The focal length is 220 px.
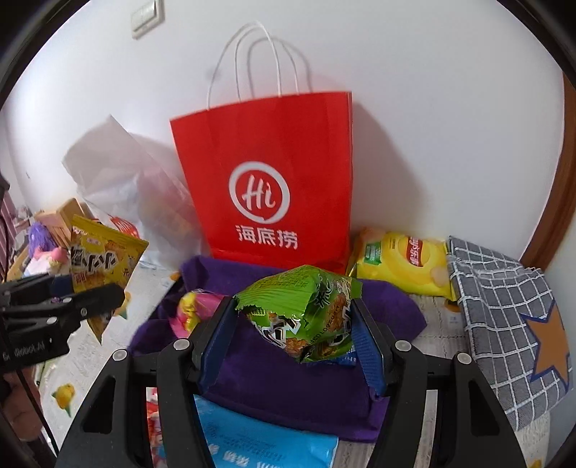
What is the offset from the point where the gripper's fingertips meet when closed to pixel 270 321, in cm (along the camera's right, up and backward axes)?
(-1.1, 0.2, 3.4)

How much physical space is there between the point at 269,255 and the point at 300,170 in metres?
0.14

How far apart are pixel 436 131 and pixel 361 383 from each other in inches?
13.90

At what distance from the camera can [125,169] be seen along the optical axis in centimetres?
26.4

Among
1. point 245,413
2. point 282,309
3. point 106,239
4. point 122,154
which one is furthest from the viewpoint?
point 122,154

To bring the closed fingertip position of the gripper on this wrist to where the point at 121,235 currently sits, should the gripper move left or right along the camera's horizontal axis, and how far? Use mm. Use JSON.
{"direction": "left", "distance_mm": 136}

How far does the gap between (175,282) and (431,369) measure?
1.188 feet

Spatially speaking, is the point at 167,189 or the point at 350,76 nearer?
the point at 350,76

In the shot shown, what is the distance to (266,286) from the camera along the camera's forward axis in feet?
0.36

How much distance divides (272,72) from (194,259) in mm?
329

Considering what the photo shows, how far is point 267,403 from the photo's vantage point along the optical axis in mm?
202

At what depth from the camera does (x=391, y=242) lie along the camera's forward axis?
333 millimetres

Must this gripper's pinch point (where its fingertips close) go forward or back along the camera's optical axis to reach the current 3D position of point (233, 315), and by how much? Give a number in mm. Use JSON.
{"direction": "back", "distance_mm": 23}

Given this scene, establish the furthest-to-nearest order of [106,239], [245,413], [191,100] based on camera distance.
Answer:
[191,100]
[245,413]
[106,239]

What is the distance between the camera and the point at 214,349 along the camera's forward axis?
78mm

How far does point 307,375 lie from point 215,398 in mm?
108

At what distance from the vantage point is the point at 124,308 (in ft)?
1.06

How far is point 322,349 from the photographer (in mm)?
101

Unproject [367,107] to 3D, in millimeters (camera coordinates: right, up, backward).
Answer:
(106, 193, -257)

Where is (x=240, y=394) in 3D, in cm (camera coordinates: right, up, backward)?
(-6.1, -17.5, -21.1)

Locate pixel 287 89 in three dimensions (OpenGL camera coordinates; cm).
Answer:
(-0.6, 22.4, -26.3)

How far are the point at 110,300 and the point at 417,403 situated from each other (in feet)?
0.58

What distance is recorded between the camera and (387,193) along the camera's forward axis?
1.098 feet

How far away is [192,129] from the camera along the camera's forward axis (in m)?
0.23

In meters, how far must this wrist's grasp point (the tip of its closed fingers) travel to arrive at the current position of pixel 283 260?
0.20

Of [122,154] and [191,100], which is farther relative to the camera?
[191,100]
